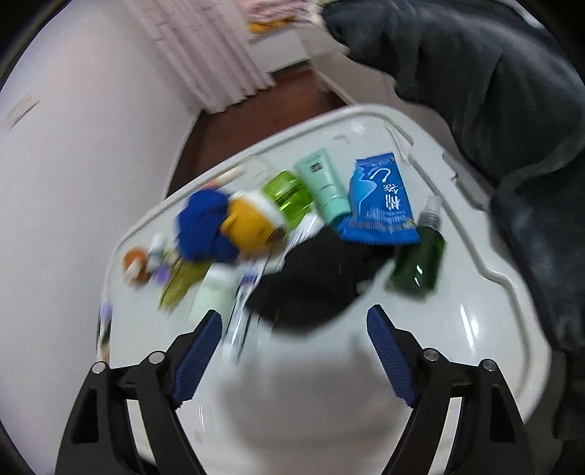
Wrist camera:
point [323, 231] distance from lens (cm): 18
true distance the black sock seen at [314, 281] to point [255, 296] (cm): 5
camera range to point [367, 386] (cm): 15
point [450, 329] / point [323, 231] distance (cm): 13
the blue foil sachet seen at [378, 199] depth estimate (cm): 18
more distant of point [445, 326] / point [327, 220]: point [327, 220]
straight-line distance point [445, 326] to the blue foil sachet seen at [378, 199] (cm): 12
